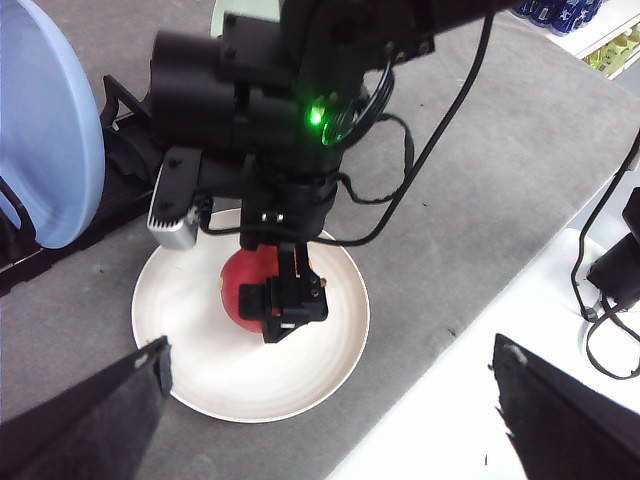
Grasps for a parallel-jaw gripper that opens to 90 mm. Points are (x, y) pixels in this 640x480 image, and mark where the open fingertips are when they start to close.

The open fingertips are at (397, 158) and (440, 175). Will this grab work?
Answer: Yes

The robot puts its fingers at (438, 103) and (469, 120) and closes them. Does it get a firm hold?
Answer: No

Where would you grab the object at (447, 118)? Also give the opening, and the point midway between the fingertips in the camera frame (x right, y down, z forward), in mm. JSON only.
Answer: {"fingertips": [[406, 161], [430, 173]], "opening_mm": 29, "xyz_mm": [93, -78, 494]}

